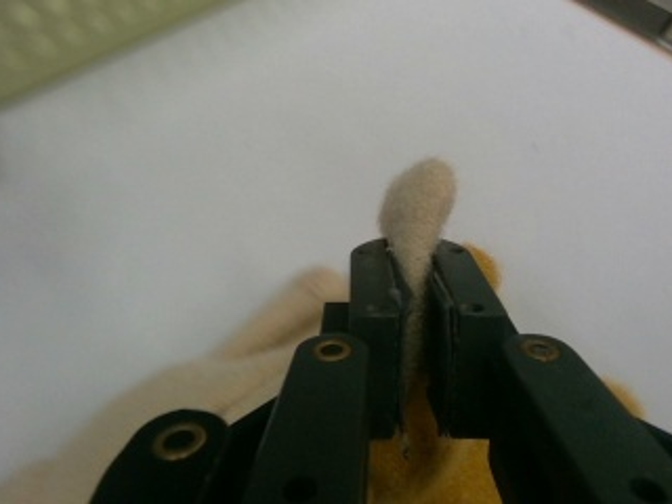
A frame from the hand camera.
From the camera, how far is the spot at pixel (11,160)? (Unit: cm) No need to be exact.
around 23 cm
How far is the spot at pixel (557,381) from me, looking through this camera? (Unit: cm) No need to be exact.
around 7 cm
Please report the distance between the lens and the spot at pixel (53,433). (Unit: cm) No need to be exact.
around 17 cm
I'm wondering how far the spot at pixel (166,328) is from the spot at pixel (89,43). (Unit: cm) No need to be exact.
around 17 cm
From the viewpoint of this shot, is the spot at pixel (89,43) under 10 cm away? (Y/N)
N
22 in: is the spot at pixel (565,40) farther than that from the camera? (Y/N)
N
